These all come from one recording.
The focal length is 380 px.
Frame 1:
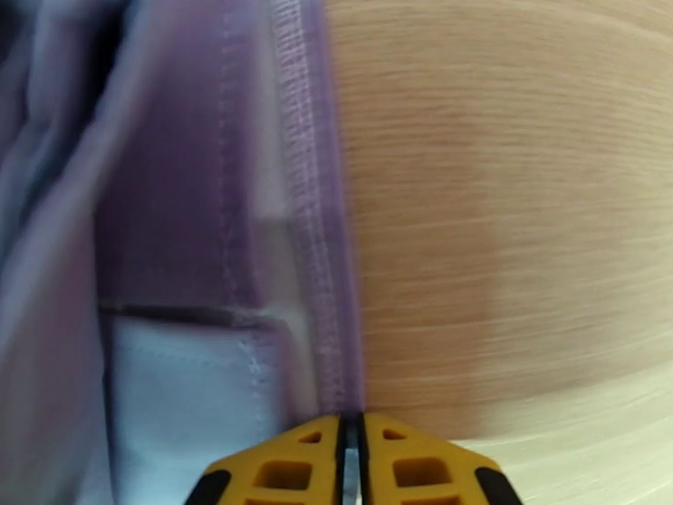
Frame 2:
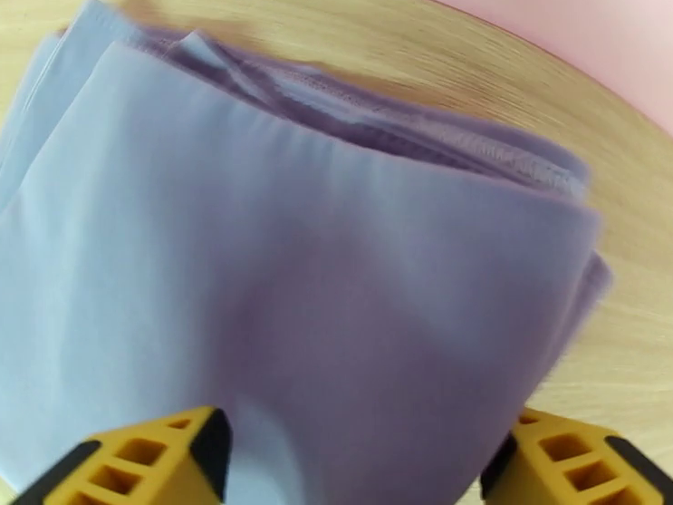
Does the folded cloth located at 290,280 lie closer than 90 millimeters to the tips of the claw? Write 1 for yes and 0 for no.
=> 1
